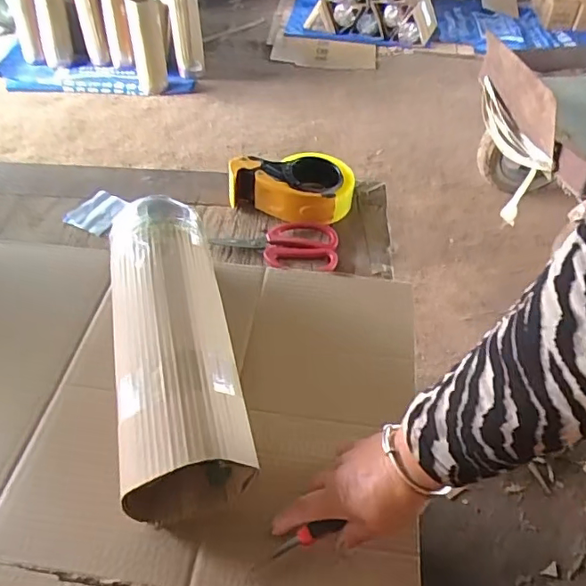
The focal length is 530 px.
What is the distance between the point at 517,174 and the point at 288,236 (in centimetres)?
146.5

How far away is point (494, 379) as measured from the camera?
0.345m

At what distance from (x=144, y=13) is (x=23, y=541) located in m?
1.850

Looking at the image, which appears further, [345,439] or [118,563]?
[345,439]

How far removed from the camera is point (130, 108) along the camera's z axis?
1.963m

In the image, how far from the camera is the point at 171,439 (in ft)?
1.388

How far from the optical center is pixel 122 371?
0.489 meters

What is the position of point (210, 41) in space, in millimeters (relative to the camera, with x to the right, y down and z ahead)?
(-369, -1126, 2373)

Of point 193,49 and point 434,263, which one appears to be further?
point 193,49

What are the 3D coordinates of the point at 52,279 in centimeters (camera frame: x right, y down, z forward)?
(-32.7, -1.9, 72.0)

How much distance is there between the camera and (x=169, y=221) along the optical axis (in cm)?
59.2

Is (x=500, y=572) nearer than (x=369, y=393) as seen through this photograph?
No

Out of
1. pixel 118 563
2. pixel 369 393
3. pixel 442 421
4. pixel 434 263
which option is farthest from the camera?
pixel 434 263

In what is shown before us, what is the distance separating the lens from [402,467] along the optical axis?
1.362 feet

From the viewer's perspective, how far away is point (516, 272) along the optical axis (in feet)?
5.566

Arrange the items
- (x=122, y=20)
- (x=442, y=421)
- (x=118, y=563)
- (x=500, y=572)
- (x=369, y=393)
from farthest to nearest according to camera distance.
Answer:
(x=122, y=20) > (x=500, y=572) > (x=369, y=393) > (x=118, y=563) > (x=442, y=421)

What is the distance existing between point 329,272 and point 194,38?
1.699 m

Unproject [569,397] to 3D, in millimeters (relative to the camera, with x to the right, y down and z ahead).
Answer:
(163, 62, 312)

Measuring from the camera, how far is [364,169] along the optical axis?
1.974 m

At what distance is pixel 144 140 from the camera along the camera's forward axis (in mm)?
1825

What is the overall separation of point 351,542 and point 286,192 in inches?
17.65

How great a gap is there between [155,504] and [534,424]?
0.329 meters

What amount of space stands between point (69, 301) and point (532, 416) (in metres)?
0.615
